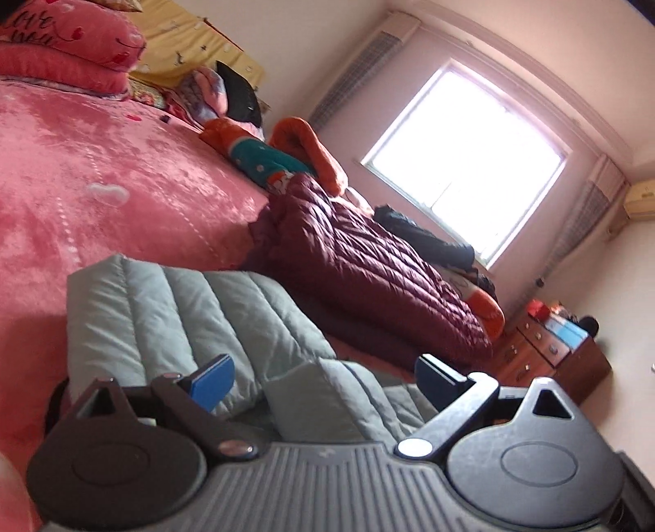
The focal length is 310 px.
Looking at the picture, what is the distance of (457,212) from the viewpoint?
2.251 metres

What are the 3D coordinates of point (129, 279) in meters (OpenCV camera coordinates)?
(-0.145, -0.007, 0.194)

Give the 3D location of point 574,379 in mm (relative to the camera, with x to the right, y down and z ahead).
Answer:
(1224, 448, 1084)

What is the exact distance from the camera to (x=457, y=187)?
2217 millimetres

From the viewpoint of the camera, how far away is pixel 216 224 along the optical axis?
53.9cm

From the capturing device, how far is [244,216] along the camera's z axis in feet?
2.137

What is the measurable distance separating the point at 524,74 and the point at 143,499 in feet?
9.302

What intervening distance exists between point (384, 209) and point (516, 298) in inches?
61.68

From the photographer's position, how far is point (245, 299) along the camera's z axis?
0.269m

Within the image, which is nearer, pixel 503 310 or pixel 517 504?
pixel 517 504

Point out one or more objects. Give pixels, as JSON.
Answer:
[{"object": "bright window", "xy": [467, 164]}]

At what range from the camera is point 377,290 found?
0.438m

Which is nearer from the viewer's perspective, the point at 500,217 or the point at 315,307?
the point at 315,307

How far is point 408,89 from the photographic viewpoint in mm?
2111

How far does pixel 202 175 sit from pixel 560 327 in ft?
6.009

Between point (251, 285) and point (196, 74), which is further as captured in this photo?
point (196, 74)

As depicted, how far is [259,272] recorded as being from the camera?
41.5cm

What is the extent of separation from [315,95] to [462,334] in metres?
2.455
